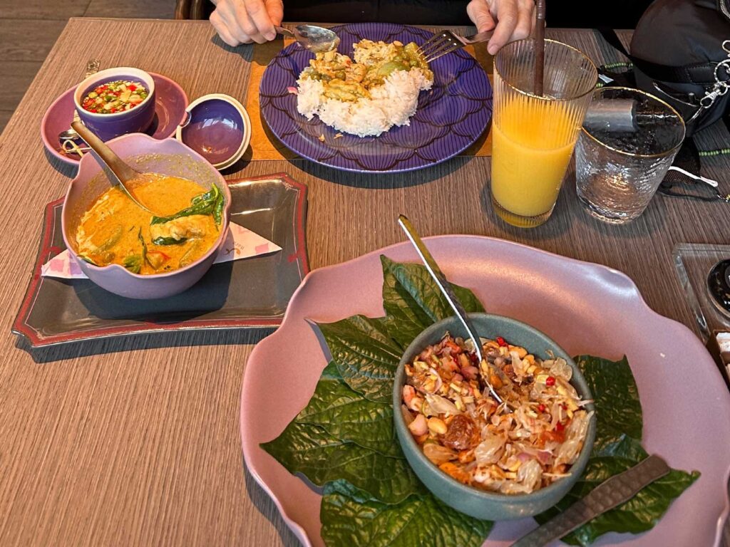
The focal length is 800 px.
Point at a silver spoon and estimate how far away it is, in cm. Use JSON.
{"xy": [446, 293], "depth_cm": 57.6}
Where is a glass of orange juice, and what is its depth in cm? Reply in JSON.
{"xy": [535, 127], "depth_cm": 66.0}
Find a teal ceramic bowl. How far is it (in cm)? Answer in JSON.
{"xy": [454, 487], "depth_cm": 49.5}
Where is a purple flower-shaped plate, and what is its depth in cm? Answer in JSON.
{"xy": [396, 145], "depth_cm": 76.0}
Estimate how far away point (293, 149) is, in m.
0.747
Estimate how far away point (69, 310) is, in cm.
63.2
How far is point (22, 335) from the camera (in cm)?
62.4
